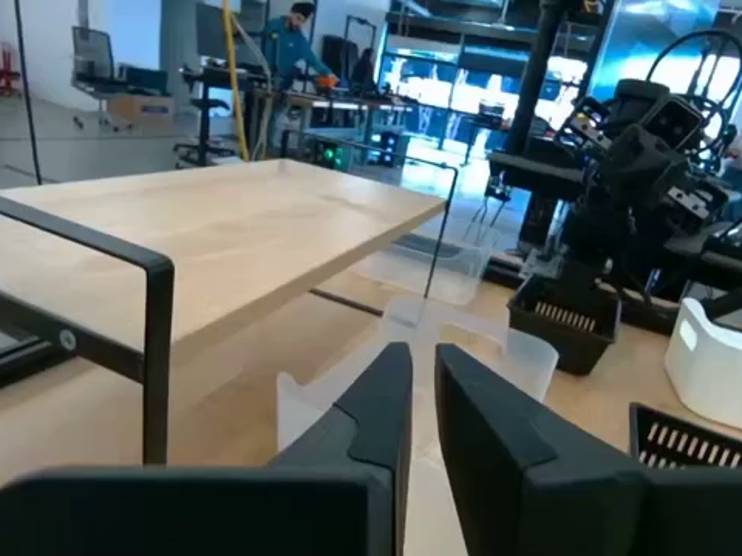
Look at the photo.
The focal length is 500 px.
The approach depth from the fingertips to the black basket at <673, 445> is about 22 cm.
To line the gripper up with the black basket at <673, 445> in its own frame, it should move 22 cm to the right and 19 cm down.
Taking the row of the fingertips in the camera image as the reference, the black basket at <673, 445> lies below it.
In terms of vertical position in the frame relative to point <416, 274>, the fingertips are further down.
